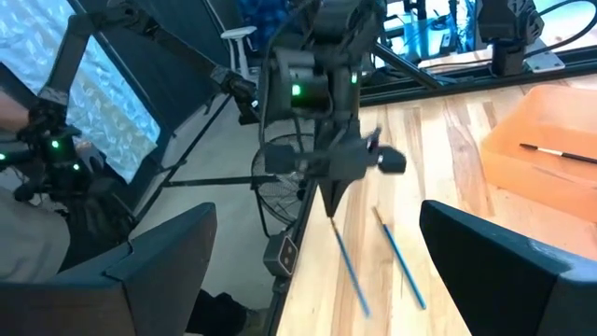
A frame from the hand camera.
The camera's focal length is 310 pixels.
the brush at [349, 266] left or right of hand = right
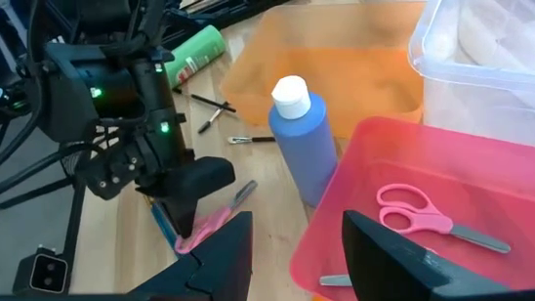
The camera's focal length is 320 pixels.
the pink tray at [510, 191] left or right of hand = right
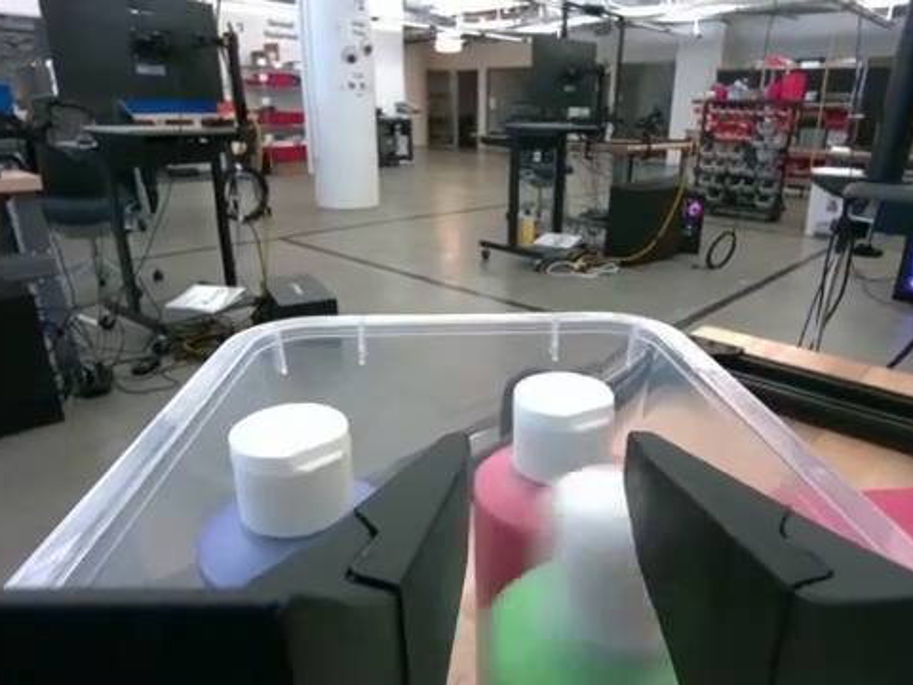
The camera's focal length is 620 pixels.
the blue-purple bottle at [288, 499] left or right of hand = left
